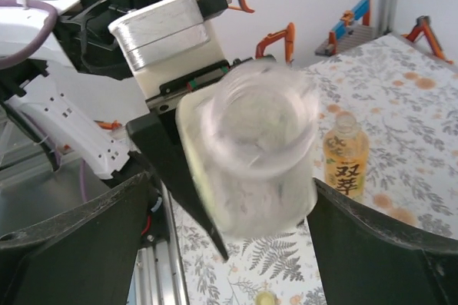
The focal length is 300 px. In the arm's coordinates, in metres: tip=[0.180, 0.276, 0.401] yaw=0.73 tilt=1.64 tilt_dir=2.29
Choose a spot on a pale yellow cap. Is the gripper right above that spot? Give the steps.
Pale yellow cap: at (266, 300)
Spot straight below the gripper: (225, 182)
Offset right in the image ≈ -0.037 m, ignoring height (the point only appears right of the landing spot because of the viewpoint)
Offset up in the image ≈ 0.062 m, ignoring height (the point only appears below the landing spot because of the viewpoint)
Image right, in the arm's axes = (cos(yaw), sin(yaw)) = (cos(0.73), sin(0.73)) = (0.745, 0.667)
Image up, in the arm's axes = (-sin(yaw), cos(yaw)) = (-0.667, 0.745)
Move = offset right × image right + offset up × image up = -0.037 × (0.745, 0.667) + 0.062 × (-0.667, 0.745) = (-0.069, 0.022) m
Goal = tip + move = (0.180, 0.276) + (-0.069, 0.022) = (0.111, 0.298) m
Length of the move = √((-0.069)² + 0.022²) = 0.072 m
Lined up (within 0.02 m)? 0.072 ≥ 0.02, so no
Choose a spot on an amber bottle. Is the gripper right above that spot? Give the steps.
Amber bottle: at (344, 163)
Spot straight below the gripper: (225, 182)
Offset right in the image ≈ 0.107 m
Offset up in the image ≈ 0.182 m
Image right, in the arm's axes = (cos(yaw), sin(yaw)) = (cos(0.73), sin(0.73)) = (0.745, 0.667)
Image up, in the arm's axes = (-sin(yaw), cos(yaw)) = (-0.667, 0.745)
Move = offset right × image right + offset up × image up = 0.107 × (0.745, 0.667) + 0.182 × (-0.667, 0.745) = (-0.042, 0.207) m
Goal = tip + move = (0.180, 0.276) + (-0.042, 0.207) = (0.138, 0.483) m
Length of the move = √((-0.042)² + 0.207²) = 0.211 m
Lined up (within 0.02 m)? 0.211 ≥ 0.02, so no
